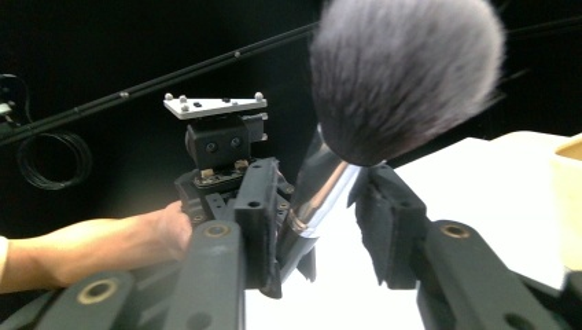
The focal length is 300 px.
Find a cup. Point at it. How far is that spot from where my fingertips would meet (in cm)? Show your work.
Where the fingertips would meet: pixel (314, 181), depth ≈ 11.2 cm
Cup: pixel (566, 157), depth ≈ 21.5 cm
Ahead = object depth − fingertip depth = 21.5 − 11.2 = 10.3 cm
Right of the fingertips ≈ 19.2 cm
Down from the fingertips ≈ -1.2 cm
Straight-line distance = √(ahead² + right² + down²) = √(10.3² + 19.2² + (-1.2)²) = 21.8 cm
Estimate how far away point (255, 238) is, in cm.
8.0
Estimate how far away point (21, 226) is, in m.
1.111
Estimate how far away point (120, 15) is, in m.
0.988
